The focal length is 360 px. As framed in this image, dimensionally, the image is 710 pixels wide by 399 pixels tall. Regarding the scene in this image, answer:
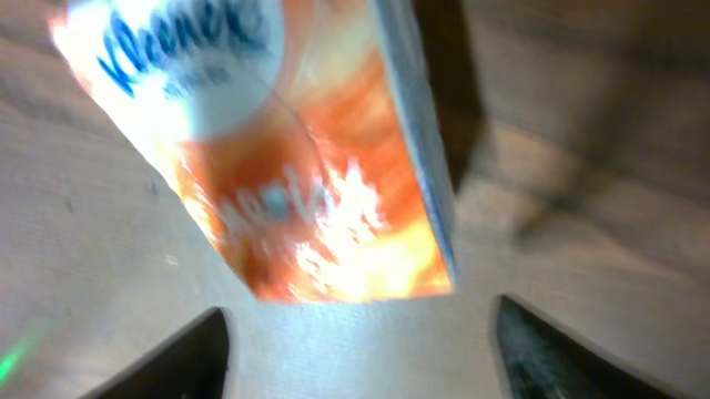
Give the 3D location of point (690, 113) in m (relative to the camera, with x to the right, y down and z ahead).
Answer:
(0.068, -0.017, 0.072)

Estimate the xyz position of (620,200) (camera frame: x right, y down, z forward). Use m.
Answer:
(0.066, 0.000, 0.088)

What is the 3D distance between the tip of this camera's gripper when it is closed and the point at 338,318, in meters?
0.050

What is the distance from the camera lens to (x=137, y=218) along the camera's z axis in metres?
0.121

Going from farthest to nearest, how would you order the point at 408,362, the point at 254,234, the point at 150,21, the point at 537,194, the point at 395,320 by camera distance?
the point at 408,362 → the point at 395,320 → the point at 537,194 → the point at 254,234 → the point at 150,21

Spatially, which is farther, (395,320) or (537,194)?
(395,320)

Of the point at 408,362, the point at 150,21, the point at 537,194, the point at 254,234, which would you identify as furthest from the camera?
the point at 408,362

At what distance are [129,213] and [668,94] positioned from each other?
148mm

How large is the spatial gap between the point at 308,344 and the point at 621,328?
11.9 cm

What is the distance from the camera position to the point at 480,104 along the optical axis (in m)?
0.078

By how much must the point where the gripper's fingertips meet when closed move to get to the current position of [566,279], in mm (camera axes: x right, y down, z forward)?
(66, -10, 14)

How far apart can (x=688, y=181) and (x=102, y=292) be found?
20.9 cm

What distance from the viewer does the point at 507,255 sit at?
106 mm

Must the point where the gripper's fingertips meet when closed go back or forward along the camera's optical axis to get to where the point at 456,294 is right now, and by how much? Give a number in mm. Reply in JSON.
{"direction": "forward", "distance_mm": 26}

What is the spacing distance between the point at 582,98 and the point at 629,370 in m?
0.122

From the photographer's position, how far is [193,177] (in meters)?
0.064

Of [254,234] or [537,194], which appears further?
[537,194]

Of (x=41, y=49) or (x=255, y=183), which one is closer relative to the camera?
(x=255, y=183)

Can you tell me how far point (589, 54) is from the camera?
0.068 metres

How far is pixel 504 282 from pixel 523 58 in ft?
0.233

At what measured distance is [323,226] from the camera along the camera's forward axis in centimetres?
6.6

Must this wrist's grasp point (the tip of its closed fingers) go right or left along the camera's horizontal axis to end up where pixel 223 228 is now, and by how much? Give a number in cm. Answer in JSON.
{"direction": "left", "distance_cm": 2.5}

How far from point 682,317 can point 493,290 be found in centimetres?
5.8

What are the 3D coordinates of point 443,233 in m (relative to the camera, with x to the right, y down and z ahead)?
(0.017, 0.006, 0.065)

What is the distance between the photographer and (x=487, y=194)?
9.3 centimetres

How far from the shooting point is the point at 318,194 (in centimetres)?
6.2

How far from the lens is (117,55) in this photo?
0.052 metres
